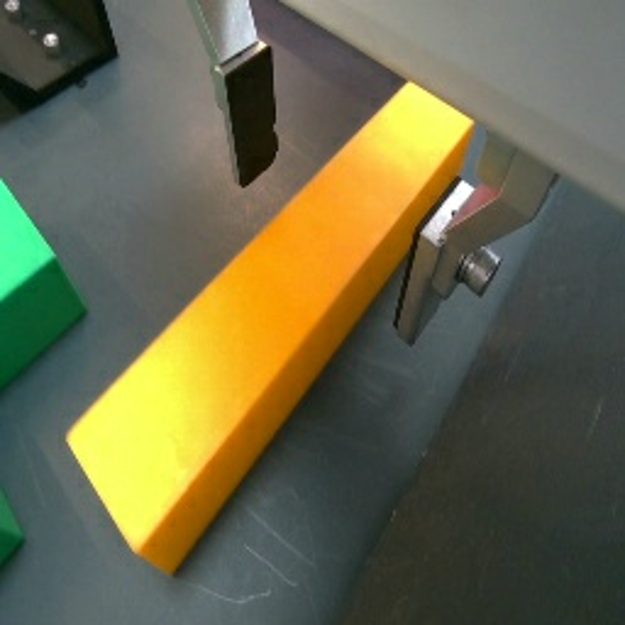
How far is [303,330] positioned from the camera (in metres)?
0.132

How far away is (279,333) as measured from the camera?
13.1 centimetres

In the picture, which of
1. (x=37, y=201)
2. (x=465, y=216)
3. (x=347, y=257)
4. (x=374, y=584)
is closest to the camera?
(x=465, y=216)

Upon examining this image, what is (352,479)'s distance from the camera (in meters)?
0.147

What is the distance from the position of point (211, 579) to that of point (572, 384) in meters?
0.131

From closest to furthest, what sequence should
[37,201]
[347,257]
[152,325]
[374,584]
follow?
[374,584], [347,257], [152,325], [37,201]

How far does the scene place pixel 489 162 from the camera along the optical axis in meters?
0.093

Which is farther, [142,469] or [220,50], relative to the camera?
[220,50]

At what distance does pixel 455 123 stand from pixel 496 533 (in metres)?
0.139

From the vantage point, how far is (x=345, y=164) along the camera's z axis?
167 millimetres

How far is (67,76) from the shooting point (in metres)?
0.243

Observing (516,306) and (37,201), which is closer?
(516,306)

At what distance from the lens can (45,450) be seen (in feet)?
0.489

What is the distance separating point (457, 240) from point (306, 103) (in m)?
0.172

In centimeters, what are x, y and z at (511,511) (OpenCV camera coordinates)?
(5.9, 4.3, 10.8)

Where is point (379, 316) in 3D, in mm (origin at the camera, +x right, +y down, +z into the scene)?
(35, 1, 179)

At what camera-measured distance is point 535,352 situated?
14.1 centimetres

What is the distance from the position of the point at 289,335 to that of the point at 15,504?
11.3 centimetres

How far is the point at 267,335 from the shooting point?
0.428 feet

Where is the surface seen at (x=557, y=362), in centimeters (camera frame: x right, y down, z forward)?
(8.8, 1.3, 13.1)

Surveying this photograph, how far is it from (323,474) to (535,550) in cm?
7.3

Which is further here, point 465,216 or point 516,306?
point 516,306

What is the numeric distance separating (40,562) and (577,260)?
22.5cm
